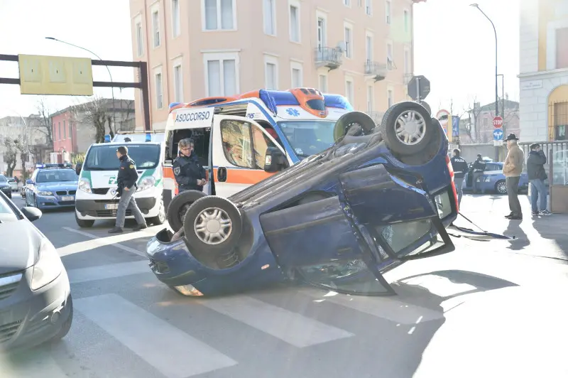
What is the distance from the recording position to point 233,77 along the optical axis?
94.0ft

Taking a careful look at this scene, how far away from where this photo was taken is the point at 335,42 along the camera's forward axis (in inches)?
1371

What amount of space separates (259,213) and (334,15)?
3140 centimetres

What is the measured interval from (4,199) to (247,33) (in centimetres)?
2431

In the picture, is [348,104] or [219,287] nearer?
[219,287]

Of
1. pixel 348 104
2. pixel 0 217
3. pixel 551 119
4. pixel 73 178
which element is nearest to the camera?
pixel 0 217

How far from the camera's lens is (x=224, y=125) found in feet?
33.3

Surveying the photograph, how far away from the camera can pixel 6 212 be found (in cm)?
508

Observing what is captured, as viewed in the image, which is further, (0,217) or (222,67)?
(222,67)

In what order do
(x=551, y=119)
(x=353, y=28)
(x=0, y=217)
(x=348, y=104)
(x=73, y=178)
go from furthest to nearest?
1. (x=353, y=28)
2. (x=551, y=119)
3. (x=73, y=178)
4. (x=348, y=104)
5. (x=0, y=217)

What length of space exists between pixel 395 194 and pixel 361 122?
220cm

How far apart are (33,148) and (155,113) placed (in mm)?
42226

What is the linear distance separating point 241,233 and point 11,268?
6.87ft

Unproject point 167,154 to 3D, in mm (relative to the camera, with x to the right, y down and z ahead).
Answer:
(-2542, -754, 12266)

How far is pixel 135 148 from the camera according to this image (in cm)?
1309

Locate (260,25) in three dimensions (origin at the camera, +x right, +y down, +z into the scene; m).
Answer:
(-1.22, -8.42, 28.83)

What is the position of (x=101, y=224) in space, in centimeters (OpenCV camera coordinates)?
(-424, 83, 1303)

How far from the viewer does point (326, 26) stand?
33.9 m

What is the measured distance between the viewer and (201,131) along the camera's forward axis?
11.3m

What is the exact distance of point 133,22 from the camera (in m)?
34.5

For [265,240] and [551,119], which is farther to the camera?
[551,119]

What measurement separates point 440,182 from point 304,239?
1.57 m

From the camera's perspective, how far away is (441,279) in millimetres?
6316
